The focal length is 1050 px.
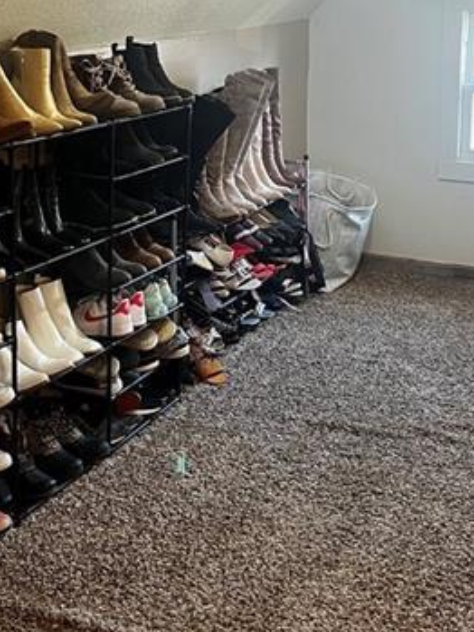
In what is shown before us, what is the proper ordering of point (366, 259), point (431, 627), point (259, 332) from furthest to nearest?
point (366, 259) > point (259, 332) > point (431, 627)

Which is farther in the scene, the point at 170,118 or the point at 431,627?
the point at 170,118

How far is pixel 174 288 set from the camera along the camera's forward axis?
3589 mm

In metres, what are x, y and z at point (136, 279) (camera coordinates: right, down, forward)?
(-0.31, -0.12, 3.34)

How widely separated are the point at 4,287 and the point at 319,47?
2428mm

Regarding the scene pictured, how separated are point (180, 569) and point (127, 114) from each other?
4.20 ft

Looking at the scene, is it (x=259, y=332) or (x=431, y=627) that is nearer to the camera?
(x=431, y=627)

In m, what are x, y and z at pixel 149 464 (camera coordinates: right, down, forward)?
(-0.25, 0.43, 3.18)

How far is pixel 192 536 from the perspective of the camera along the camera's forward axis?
110 inches

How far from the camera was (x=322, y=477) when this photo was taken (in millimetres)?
3094

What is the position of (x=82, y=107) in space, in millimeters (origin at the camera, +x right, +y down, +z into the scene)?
(-446, -599, 3000)

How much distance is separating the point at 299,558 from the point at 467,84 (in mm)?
2699

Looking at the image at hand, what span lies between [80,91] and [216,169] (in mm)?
1025

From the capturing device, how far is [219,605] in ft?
8.27

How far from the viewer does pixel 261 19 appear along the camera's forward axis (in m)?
4.38

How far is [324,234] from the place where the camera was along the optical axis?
186 inches

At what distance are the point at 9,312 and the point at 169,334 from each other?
75cm

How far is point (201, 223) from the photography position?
3837 millimetres

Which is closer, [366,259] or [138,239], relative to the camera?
[138,239]

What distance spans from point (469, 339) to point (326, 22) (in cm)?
170

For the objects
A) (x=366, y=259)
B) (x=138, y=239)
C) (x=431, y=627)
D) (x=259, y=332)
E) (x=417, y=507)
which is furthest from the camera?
(x=366, y=259)

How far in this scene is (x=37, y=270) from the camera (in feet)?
10.1

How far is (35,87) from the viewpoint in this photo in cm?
286
